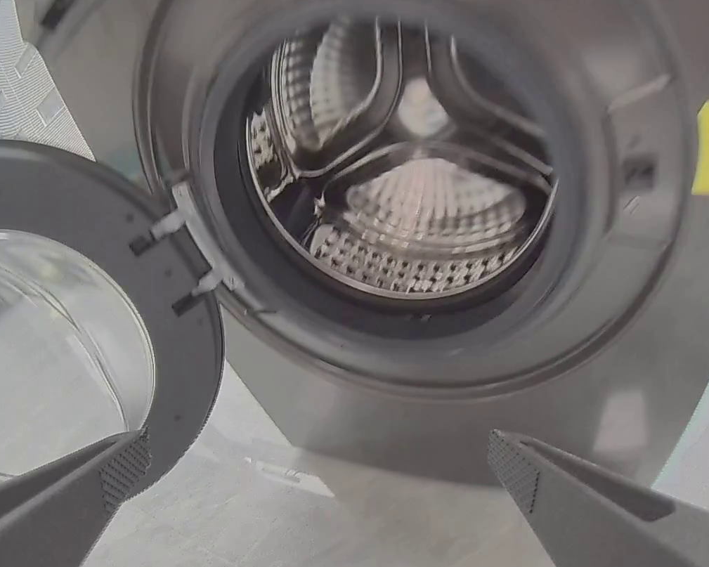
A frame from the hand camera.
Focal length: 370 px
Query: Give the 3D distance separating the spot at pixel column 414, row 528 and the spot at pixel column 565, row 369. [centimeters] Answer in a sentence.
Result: The direct distance between the spot at pixel column 414, row 528 and the spot at pixel column 565, row 369 works out to 35.3 cm.
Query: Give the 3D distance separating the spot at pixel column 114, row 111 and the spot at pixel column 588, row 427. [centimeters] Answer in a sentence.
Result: The direct distance between the spot at pixel column 114, row 111 and the spot at pixel column 588, row 427 works out to 57.8 cm.
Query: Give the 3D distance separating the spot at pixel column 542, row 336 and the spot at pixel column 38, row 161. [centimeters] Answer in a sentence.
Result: The direct distance between the spot at pixel column 542, row 336 and the spot at pixel column 38, row 161 works out to 45.8 cm.
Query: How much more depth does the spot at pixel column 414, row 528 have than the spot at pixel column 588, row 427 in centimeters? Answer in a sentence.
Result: Taking the spot at pixel column 588, row 427 as the reference, the spot at pixel column 414, row 528 is farther away by 14.8 cm.
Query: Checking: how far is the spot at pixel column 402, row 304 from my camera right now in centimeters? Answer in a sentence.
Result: Relative to the camera, the spot at pixel column 402, row 304 sits at a depth of 39.8 cm.
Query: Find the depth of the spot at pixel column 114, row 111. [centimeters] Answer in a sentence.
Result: The spot at pixel column 114, row 111 lies at roughly 28.4 cm from the camera.
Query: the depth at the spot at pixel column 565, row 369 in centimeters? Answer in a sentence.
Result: From the lens, the spot at pixel column 565, row 369 is about 30.7 cm away.
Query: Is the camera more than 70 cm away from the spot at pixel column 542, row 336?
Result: nope
